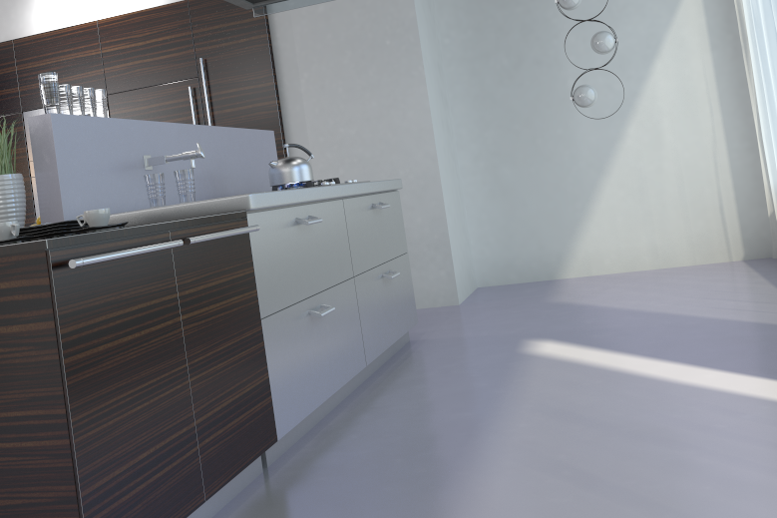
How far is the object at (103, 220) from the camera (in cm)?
268.1
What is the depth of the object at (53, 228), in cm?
288.5
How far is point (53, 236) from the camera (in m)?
2.874
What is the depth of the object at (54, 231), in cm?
288.5
